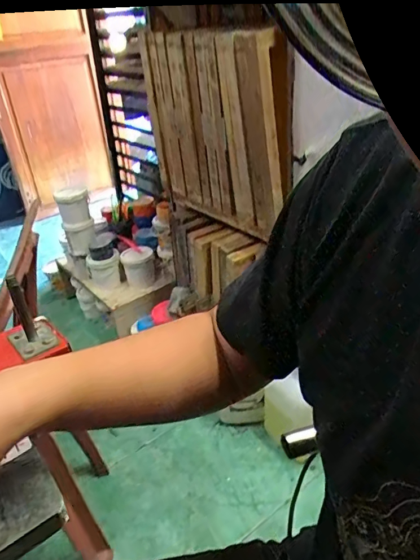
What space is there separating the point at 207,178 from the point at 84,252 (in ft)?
2.200

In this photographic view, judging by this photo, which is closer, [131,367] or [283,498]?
[131,367]

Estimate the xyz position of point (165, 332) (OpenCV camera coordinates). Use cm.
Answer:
(-4.2, 5.0, 40.3)

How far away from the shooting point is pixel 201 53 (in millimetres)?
1032

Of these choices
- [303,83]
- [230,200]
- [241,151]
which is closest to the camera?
[303,83]

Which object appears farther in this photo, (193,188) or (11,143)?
(11,143)

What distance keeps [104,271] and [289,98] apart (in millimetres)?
976

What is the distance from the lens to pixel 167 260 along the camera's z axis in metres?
1.612

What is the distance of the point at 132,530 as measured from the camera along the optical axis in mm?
1087

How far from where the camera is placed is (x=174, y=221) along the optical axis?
1503 mm

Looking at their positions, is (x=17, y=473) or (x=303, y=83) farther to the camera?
(x=303, y=83)

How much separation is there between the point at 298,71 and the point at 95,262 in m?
1.028

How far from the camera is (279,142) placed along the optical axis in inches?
38.40

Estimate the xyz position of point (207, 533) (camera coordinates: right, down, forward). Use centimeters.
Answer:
(-0.6, 63.1, 107.1)

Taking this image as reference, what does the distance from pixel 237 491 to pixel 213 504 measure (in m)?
0.074

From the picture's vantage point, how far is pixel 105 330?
1861mm

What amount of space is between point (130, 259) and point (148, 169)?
766mm

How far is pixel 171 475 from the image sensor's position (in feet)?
3.894

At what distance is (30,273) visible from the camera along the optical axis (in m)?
0.690

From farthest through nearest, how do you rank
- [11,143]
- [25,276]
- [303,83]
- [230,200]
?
[11,143], [230,200], [303,83], [25,276]

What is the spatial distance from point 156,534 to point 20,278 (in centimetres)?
78.1

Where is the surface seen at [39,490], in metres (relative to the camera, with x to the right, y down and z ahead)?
(-0.119, 0.147, 0.300)

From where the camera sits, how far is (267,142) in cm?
97.4
